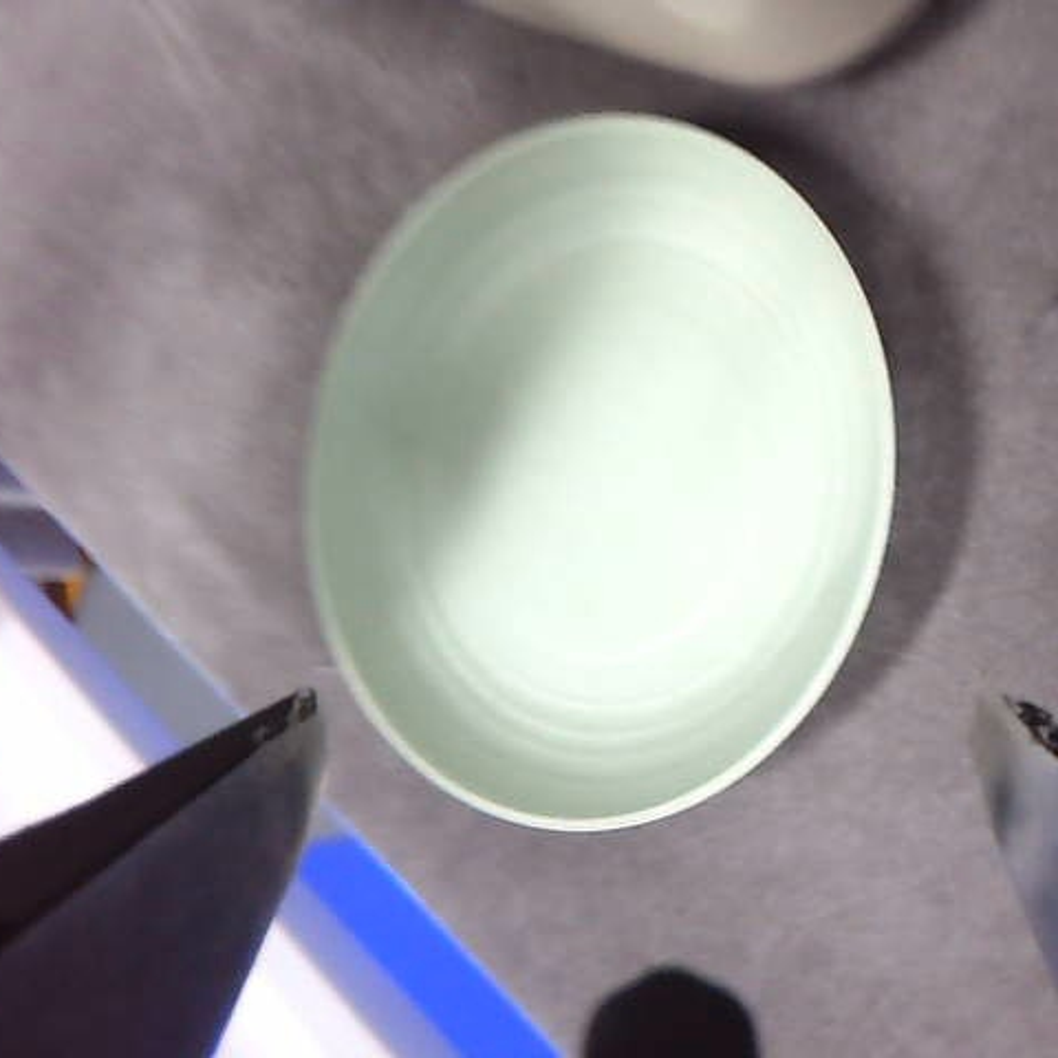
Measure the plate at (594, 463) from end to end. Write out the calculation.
True span ≈ 19.5 cm
Edges: (544, 827), (658, 118)
Apparent span = √((658 − 544)² + (827 − 118)²) = 718 px
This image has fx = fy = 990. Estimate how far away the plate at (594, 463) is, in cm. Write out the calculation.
Distance from the camera = focal length × true span ÷ apparent span = 990 × 19.5 ÷ 718 = 26.9 cm
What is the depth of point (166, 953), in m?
0.094
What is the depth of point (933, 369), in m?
0.249
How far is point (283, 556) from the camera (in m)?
0.373
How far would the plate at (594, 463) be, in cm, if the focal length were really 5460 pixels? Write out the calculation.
Distance from the camera = focal length × true span ÷ apparent span = 5460 × 19.5 ÷ 718 = 148.3 cm
